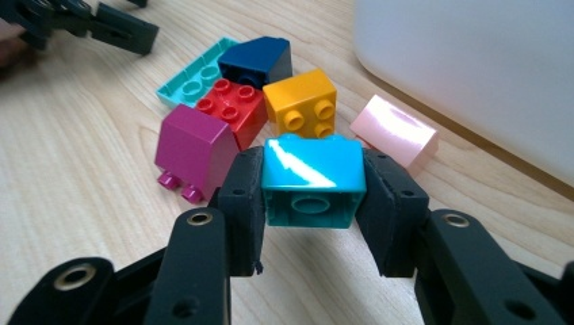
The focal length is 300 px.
What's the z-distance of the teal brick at (312, 182) from the camera?
=> About 0.091 m
Let me know whether the magenta brick at (195, 149) is farther from the camera than 0.086 m.
=> Yes
Verify: the point at (225, 234) has smaller depth from the camera than the point at (525, 256).
=> Yes
Could you estimate how far the point at (542, 202) is from the camera?
=> About 0.131 m
Compared with the point at (283, 126), is the point at (347, 145) closer to the camera?
=> Yes
